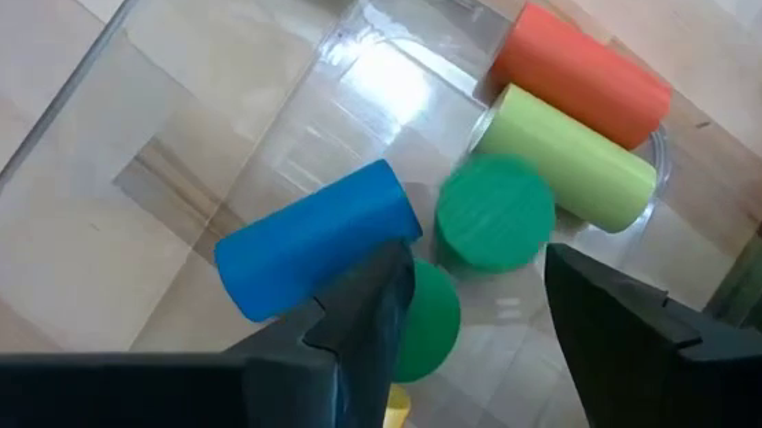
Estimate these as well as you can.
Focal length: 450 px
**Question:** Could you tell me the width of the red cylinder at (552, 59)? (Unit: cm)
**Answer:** 2.5 cm

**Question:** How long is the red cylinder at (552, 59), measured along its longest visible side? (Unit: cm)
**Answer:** 5.8 cm

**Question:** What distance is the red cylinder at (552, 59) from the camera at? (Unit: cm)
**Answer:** 15.1 cm

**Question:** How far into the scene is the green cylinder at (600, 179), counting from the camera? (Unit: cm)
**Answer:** 14.8 cm

